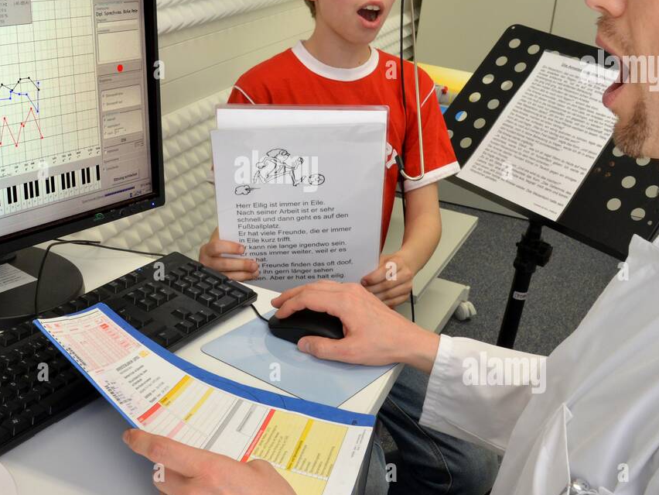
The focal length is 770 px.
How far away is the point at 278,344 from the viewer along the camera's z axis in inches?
40.4

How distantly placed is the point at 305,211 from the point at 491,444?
17.5 inches

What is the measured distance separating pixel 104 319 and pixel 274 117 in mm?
380

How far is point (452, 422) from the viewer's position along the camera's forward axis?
1.20 meters

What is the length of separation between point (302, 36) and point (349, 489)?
198cm

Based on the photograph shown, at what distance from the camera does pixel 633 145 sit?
3.14ft

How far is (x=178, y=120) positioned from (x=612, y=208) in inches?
39.2

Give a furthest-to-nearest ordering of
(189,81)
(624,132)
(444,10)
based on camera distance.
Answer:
(444,10) > (189,81) > (624,132)

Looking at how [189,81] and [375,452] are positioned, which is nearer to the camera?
[375,452]

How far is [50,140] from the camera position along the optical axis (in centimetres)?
103

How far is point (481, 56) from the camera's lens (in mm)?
3585

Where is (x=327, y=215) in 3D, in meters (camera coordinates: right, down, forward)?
(0.00, -0.05, 1.20)

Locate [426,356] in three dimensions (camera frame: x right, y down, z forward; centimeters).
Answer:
(14, 15, 112)

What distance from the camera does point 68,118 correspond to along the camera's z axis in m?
1.04

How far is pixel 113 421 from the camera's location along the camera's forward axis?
835 mm

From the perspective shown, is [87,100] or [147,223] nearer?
[87,100]

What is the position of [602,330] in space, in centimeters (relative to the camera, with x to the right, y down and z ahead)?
(33, 10, 96)

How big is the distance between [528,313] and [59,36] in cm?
235

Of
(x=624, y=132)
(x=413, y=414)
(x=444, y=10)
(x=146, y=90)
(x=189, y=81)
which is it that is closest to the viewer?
(x=624, y=132)

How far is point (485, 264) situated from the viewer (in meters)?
3.33

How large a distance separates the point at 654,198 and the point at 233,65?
1154 mm

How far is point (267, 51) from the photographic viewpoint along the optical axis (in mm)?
2277
